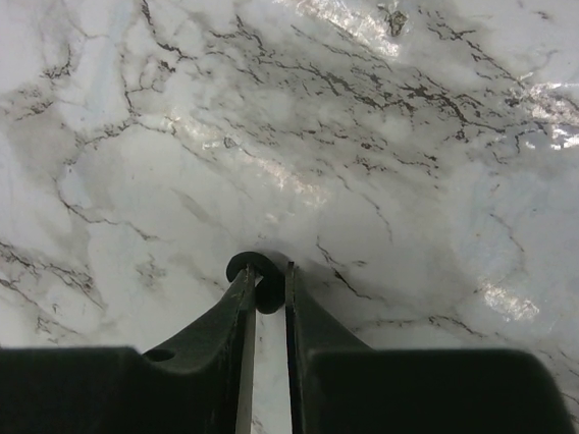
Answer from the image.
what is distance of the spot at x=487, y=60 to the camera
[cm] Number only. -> 11.8
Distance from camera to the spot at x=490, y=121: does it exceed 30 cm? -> No
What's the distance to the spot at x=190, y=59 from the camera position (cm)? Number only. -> 14.8
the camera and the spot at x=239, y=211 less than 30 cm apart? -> Yes
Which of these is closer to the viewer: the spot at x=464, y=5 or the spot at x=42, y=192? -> spot at x=464, y=5
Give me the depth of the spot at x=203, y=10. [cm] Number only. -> 14.2
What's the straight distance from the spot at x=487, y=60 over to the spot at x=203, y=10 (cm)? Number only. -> 9.6
